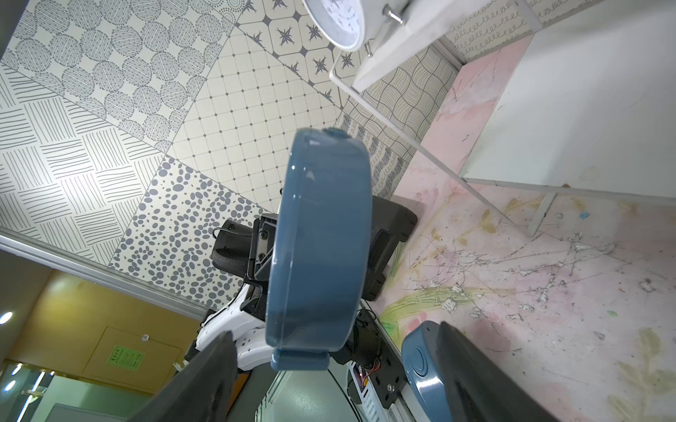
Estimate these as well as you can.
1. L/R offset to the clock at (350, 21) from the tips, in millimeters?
Maybe 11 mm to the right.
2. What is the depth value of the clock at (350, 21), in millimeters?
About 187 mm from the camera.
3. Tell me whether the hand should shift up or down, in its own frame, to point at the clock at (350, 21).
It's up.
